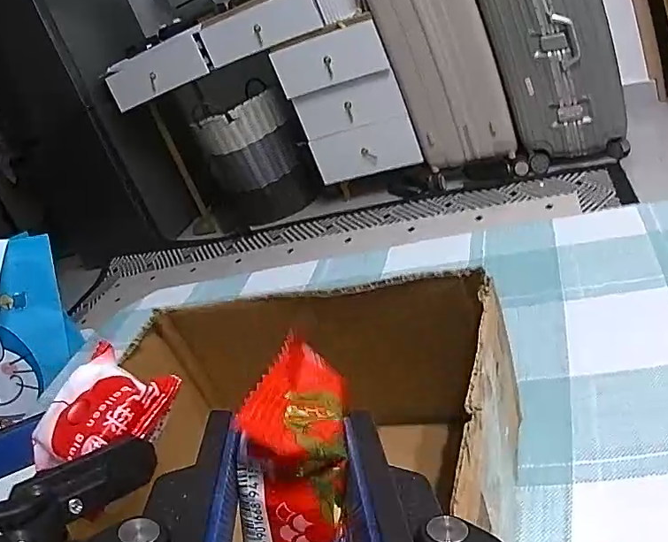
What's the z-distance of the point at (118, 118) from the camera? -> ~2.12 metres
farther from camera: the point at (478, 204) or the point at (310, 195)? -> the point at (310, 195)
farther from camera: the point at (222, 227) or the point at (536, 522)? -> the point at (222, 227)
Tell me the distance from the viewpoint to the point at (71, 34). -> ~1.94 metres
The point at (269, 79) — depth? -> ~2.05 metres
